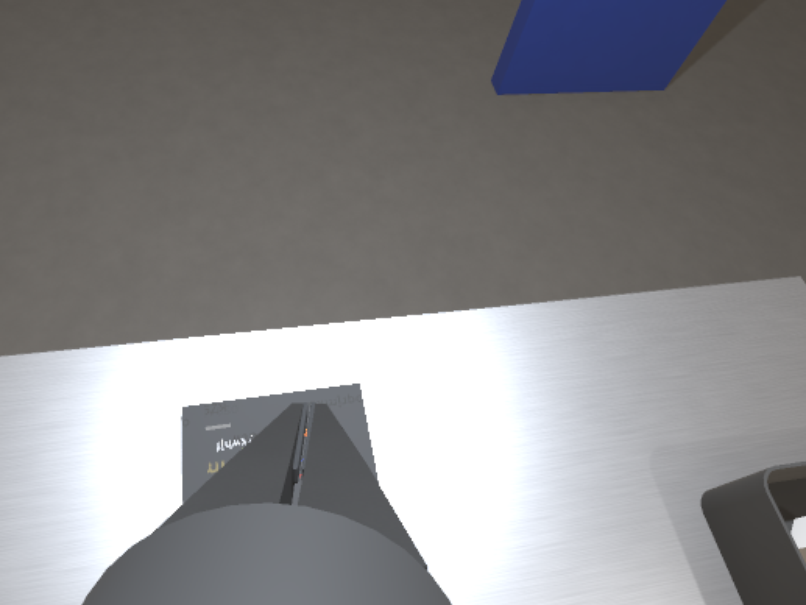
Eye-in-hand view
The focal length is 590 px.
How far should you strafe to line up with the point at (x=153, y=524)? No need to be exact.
That's 12cm to the left.

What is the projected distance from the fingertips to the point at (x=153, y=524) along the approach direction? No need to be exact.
Around 20cm to go.

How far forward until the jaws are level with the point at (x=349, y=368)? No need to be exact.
The point at (x=349, y=368) is 29cm ahead.

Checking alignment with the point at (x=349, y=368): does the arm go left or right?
Looks like right.

